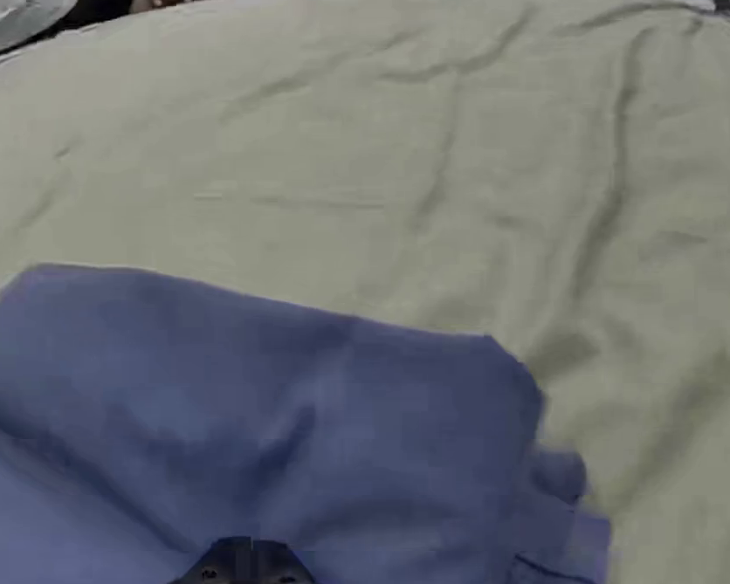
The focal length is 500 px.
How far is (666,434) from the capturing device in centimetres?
14.5

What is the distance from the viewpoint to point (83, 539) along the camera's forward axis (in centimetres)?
10.0

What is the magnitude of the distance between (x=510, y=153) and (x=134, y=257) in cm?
21.5

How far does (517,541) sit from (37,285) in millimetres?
173

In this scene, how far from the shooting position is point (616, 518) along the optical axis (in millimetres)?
128

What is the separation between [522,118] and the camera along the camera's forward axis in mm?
317

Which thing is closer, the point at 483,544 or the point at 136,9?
the point at 483,544

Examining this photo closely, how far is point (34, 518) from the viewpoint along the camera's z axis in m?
0.100

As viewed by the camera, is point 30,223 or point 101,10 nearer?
point 30,223

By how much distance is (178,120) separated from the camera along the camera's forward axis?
1.195ft

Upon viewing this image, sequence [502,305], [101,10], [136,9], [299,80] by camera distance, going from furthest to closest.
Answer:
[136,9], [101,10], [299,80], [502,305]

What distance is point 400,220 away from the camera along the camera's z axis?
0.234 meters

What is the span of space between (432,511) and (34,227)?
28.9cm

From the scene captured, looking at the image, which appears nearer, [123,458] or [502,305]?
[123,458]

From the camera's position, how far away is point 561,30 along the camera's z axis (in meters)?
0.504

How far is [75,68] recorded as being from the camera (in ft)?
2.092

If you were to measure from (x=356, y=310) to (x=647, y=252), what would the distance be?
13.8 centimetres

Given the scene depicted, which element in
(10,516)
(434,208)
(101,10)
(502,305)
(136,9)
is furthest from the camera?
(136,9)

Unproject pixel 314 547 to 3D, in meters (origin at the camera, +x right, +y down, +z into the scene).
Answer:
(-0.009, 0.057, 0.102)

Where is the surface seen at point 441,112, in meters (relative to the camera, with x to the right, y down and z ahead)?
(0.055, -0.122, 0.327)

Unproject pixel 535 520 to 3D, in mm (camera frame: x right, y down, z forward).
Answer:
(45, 55, 113)

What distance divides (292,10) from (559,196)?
0.605 meters

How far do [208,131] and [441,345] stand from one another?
274mm
